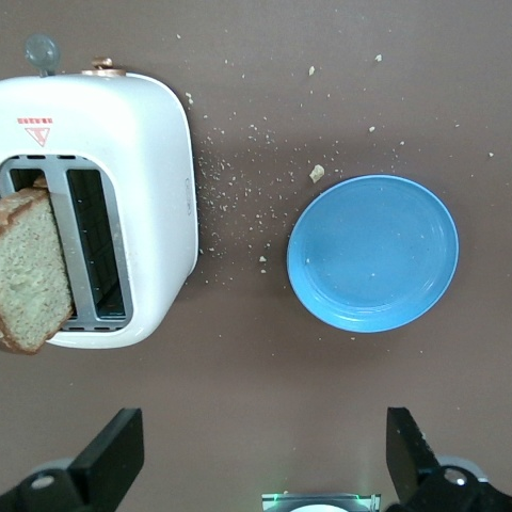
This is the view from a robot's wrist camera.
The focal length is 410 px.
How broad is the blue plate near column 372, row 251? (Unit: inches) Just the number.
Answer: 7.7
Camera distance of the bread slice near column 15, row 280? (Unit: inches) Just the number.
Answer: 11.0
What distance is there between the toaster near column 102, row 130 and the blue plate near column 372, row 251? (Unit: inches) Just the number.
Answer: 12.5
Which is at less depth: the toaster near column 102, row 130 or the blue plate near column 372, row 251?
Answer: toaster
